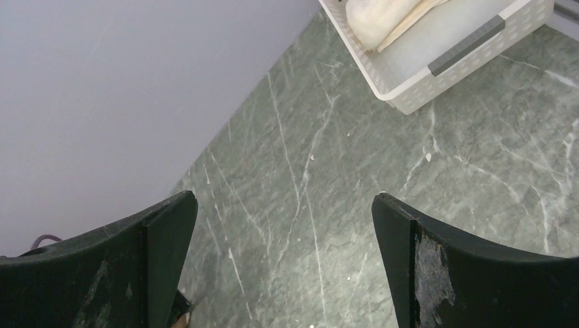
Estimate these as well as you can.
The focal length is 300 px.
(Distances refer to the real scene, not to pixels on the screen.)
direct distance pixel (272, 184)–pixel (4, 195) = 588 millimetres.
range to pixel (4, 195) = 653 millimetres.
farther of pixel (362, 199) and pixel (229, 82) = Pixel (229, 82).
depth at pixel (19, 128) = 558 millimetres.
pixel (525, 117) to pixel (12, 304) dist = 428 millimetres.
